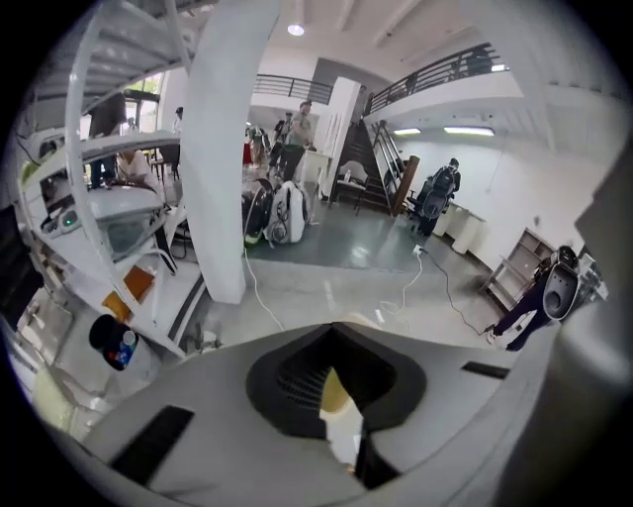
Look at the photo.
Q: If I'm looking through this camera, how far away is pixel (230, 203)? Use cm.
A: 66.3 centimetres
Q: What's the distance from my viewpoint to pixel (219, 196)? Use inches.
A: 22.5 inches
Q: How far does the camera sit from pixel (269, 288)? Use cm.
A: 107.0 centimetres
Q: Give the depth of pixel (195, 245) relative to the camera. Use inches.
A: 24.8 inches
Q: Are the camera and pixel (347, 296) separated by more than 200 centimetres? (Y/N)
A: N
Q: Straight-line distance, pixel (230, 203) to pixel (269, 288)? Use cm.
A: 66.9 centimetres
